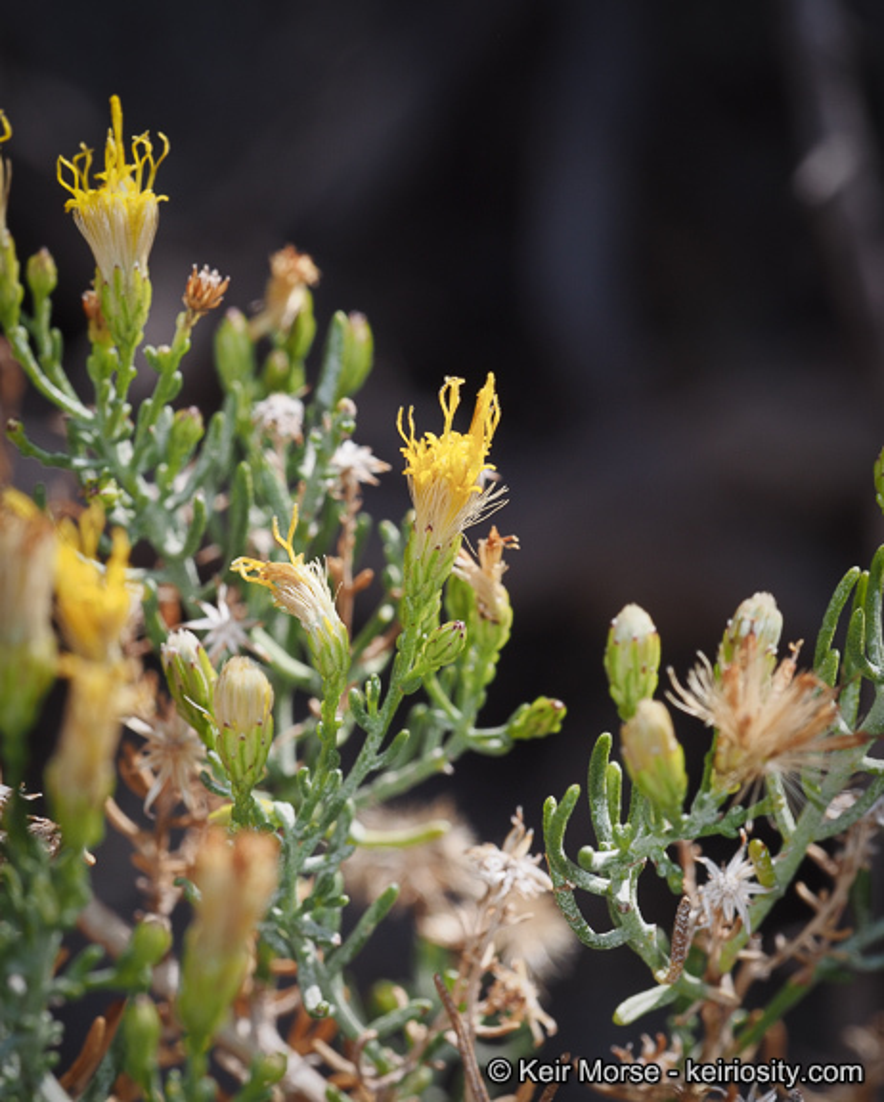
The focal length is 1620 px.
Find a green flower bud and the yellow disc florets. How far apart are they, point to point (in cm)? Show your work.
Green flower bud: at (243, 722), depth ≈ 10.5 cm
Yellow disc florets: at (115, 199), depth ≈ 11.7 cm
Offset in the image plane ≈ 3.8 cm
Depth offset = 11.7 - 10.5 = 1.2 cm
Straight-line distance = √(offset in the image plane² + depth offset²) = √(3.8² + 1.2²) = 4.0 cm
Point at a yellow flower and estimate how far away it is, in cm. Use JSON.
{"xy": [87, 749], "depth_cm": 8.6}
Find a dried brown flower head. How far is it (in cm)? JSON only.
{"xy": [762, 716], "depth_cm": 10.1}
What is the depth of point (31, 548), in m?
0.086
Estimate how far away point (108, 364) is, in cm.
12.4
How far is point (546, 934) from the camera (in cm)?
15.7
